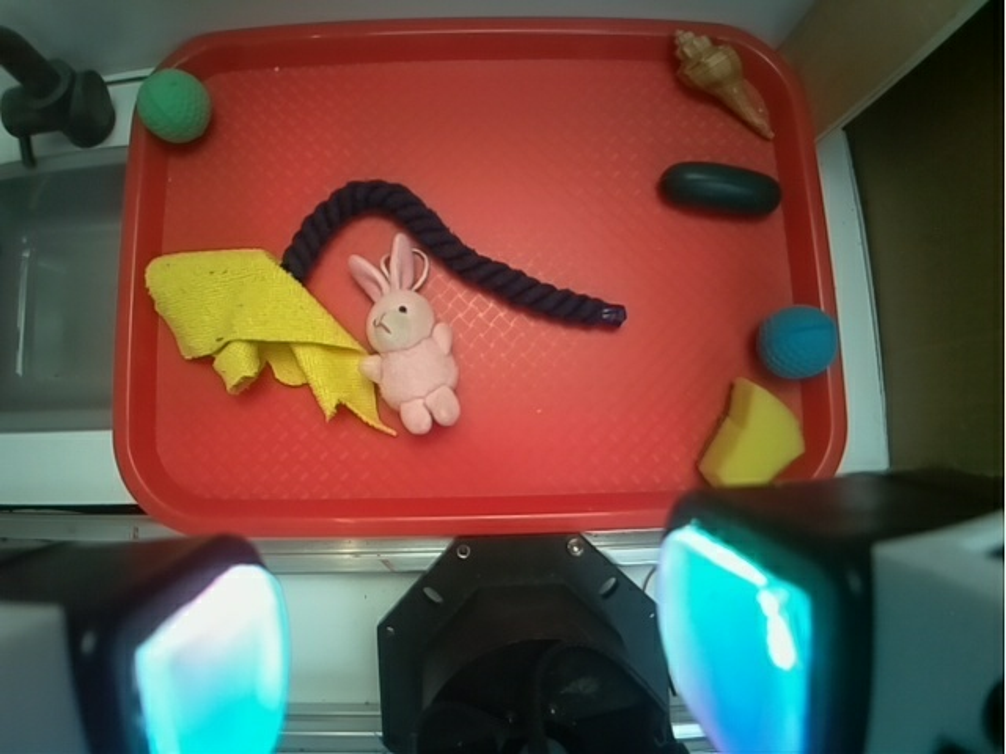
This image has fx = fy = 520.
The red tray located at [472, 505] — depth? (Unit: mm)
That's 292 millimeters.
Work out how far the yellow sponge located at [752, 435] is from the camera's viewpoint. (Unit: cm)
27.6 centimeters, roughly.
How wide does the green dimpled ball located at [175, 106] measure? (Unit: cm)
Around 4.5 centimeters across.
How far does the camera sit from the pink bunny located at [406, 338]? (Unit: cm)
27.1 centimeters from the camera.
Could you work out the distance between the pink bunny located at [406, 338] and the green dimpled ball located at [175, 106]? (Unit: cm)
20.3 centimeters
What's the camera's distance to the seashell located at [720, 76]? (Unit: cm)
Close to 31.3 centimeters.
